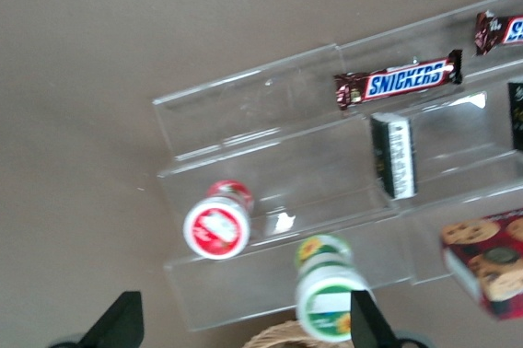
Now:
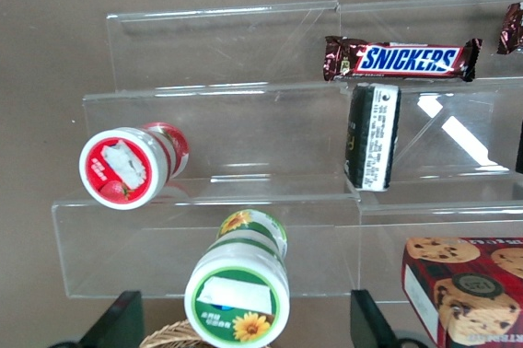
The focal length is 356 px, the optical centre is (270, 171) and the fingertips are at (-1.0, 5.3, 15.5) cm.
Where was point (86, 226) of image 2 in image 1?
[194, 275]
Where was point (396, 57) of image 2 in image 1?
[395, 80]
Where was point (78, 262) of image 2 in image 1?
[194, 304]
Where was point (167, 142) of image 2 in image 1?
[239, 197]
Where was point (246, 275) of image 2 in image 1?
[336, 288]
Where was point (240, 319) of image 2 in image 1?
[339, 319]
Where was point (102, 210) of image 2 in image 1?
[208, 261]
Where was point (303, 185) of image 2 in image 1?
[348, 202]
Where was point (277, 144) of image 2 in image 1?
[318, 174]
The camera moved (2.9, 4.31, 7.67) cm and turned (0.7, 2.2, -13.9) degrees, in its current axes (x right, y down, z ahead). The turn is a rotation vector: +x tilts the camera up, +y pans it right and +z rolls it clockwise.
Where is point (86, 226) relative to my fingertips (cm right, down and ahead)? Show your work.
Match in image 1: (194, 275)
Lens distortion: small
Without the rotation = (194, 275) rotated by (-0.7, -2.2, 13.9) degrees = (156, 258)
Shift in x = 156 − 86 = 70 px
Pixels from centre = 156 − 270 = -114 px
Depth = (focal length × move right − pixels from centre × move ahead) ÷ shift = (356 × 2.9 − (-114) × 7.67) ÷ 70 = (1032.4 − (-874.38)) ÷ 70 = 1906.78 ÷ 70 = 27.2 cm
Right of the camera ≈ -14.3 cm
Down from the camera ≈ 4.2 cm
Offset = (right, down, depth) − fingertips = (-14.3, 4.2, 27.2) − (-1.0, 5.3, 15.5) = (-13.3, -1.1, 11.7) cm
Between the fingers? no
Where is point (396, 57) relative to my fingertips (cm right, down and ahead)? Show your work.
Match in image 1: (395, 80)
Lens distortion: small
Without the rotation = (395, 80) rotated by (-0.7, -2.2, 13.9) degrees = (397, 116)
Shift in y = 116 − 57 = 59 px
Pixels from centre = 116 − 171 = -55 px
Depth = (focal length × move down − pixels from centre × move ahead) ÷ shift = (356 × 4.31 − (-55) × 7.67) ÷ 59 = (1534.36 − (-421.85)) ÷ 59 = 1956.21 ÷ 59 = 33.2 cm
Right of the camera = (x − centre x) × depth ÷ focal length = (396 − 270) × 33.2 ÷ 356 = 11.8 cm
Down from the camera = (y − centre y) × depth ÷ focal length = (57 − 171) × 33.2 ÷ 356 = -10.6 cm
Offset = (right, down, depth) − fingertips = (11.8, -10.6, 33.2) − (-1.0, 5.3, 15.5) = (12.8, -15.9, 17.7) cm
Between the fingers? no
